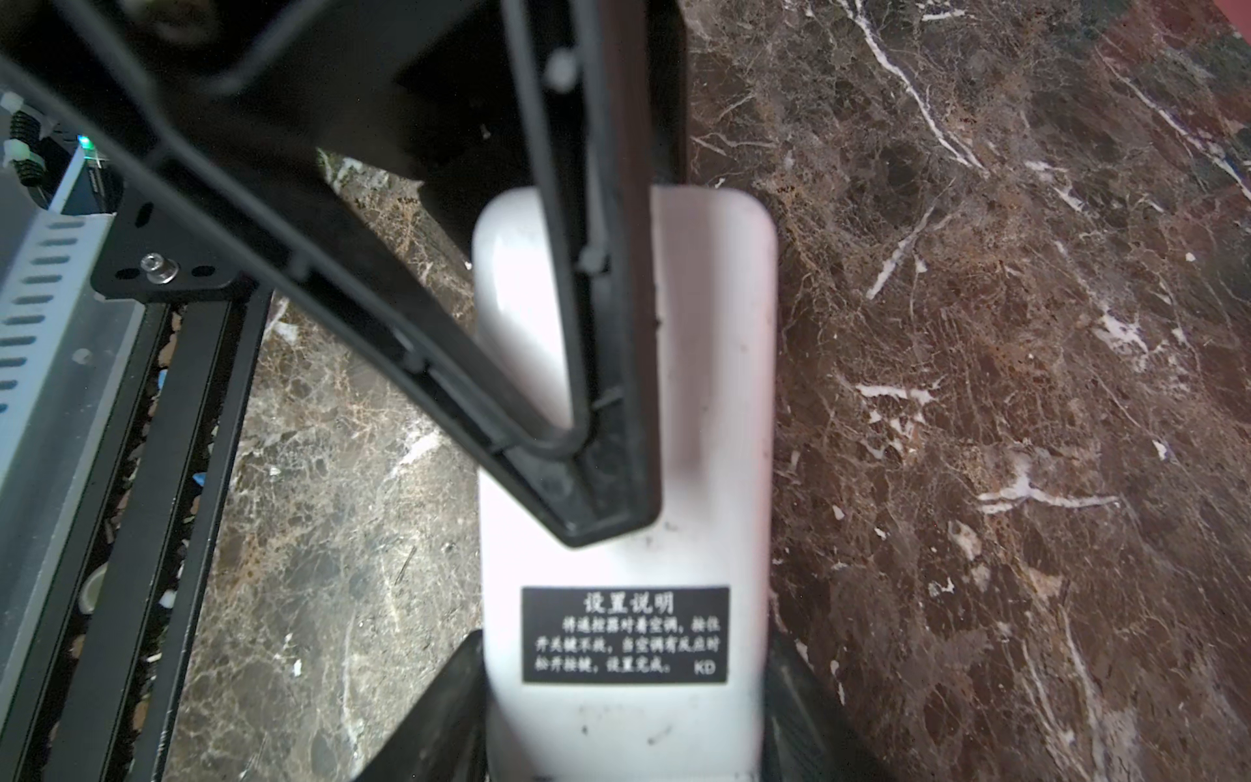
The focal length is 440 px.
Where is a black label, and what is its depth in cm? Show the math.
Location: (623, 633)
Opposite edges: (522, 636), (726, 635)
Size in the image = sqrt((726 - 522)**2 + (636 - 635)**2) = 204 px
Actual size ~ 3.6 cm
Depth = focal length * actual size / size in the image = 440 * 3.6 / 204 = 7.8 cm
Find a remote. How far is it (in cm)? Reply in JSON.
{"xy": [711, 405], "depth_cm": 7.4}
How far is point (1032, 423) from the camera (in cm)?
22.3
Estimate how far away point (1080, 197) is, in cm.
28.0
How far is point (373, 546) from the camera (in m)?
0.189
